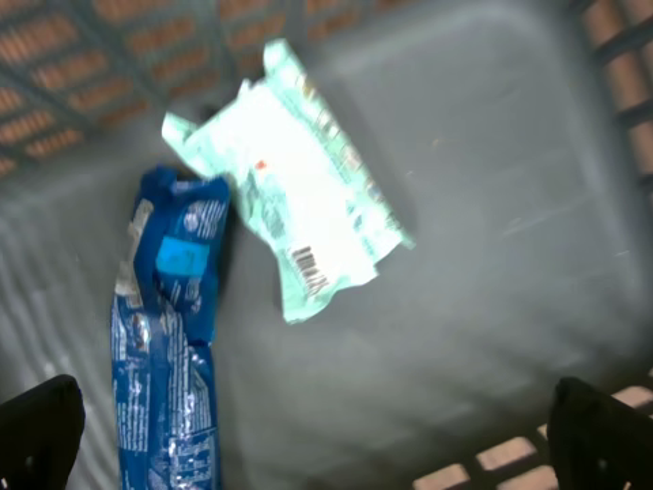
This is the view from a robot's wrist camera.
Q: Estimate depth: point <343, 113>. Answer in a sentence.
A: The distance between the lens and point <343, 113> is 24.0 centimeters.
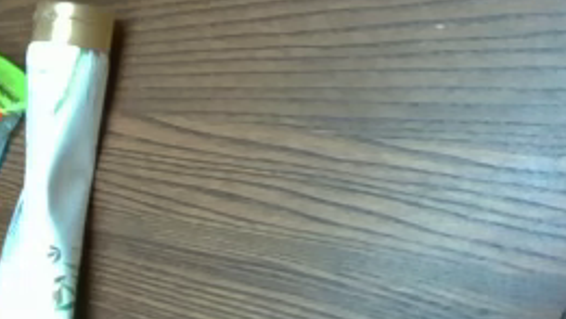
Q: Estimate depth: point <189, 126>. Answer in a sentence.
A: The distance between the lens and point <189, 126> is 40.4 centimeters.
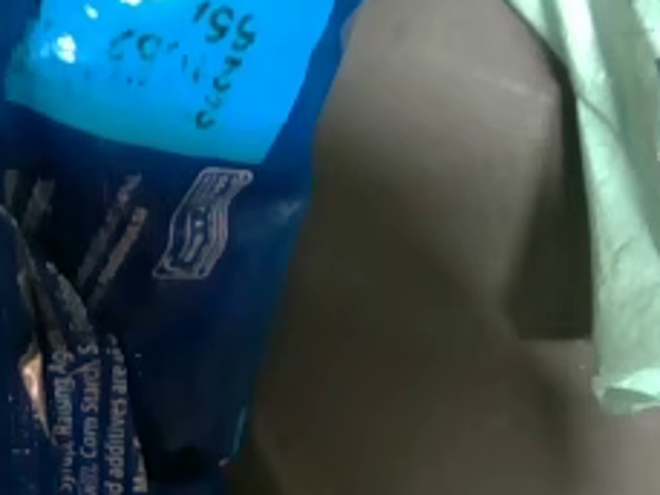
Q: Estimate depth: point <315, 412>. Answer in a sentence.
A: The distance between the lens and point <315, 412> is 12.0 centimeters.
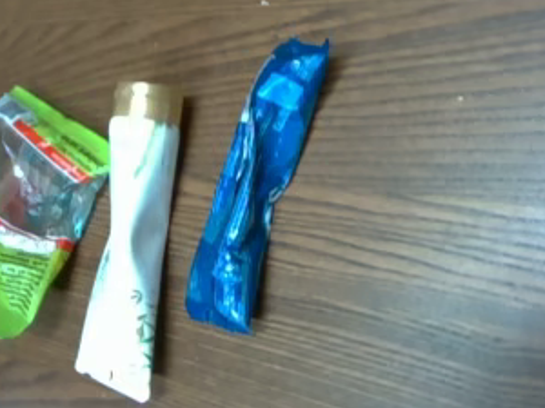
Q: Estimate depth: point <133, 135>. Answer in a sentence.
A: The distance between the lens and point <133, 135> is 39.4 centimeters.
